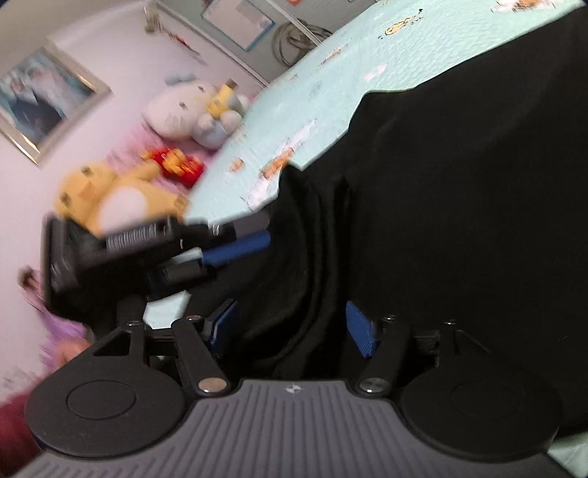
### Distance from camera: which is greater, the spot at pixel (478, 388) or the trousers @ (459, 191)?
The trousers @ (459, 191) sits farther back.

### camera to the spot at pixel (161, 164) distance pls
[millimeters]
It's about 1328 millimeters away.

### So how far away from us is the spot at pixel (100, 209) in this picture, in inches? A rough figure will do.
I'd say 38 inches.

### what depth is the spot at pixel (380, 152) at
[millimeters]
The depth is 197 millimeters.

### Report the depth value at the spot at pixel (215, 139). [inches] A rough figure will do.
Around 57 inches.

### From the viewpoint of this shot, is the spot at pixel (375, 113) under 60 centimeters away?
yes

